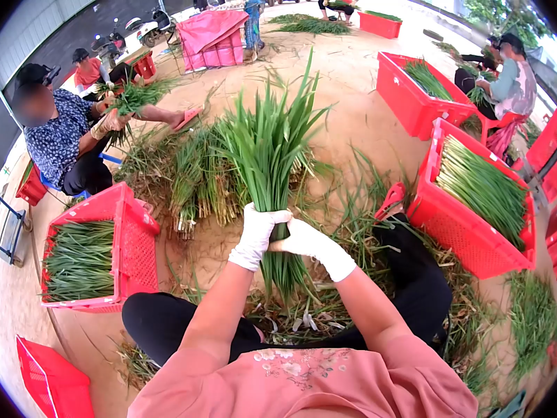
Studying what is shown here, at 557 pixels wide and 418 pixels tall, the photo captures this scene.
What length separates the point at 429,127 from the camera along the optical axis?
890mm

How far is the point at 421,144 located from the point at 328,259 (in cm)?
103.1

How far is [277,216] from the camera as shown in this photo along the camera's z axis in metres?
0.40

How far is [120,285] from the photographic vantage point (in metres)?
0.45

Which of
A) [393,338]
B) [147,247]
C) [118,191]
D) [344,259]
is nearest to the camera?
[393,338]

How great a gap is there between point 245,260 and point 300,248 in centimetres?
10.4

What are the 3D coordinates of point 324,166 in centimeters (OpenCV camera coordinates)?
(20.8, -18.9, 93.3)

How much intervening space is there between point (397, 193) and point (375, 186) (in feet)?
0.42

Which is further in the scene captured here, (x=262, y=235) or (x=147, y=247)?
(x=147, y=247)

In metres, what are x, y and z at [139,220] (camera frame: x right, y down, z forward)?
(-0.544, 0.048, 0.709)

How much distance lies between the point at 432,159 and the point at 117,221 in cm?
102.9

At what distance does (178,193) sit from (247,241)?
0.58 meters

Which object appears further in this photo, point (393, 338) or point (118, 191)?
point (118, 191)

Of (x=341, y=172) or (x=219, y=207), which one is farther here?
(x=341, y=172)

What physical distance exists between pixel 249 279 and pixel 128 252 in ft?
1.69

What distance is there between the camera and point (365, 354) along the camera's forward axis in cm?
23.6

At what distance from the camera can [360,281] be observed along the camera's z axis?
34.5 centimetres

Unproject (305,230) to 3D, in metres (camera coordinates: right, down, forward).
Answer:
(0.053, 0.041, 0.420)

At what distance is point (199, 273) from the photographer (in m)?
0.75

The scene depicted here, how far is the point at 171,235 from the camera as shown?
0.84 meters

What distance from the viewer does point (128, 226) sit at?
652 mm

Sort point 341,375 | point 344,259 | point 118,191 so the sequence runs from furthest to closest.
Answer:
point 118,191
point 344,259
point 341,375

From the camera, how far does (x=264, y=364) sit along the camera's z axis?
24.6cm
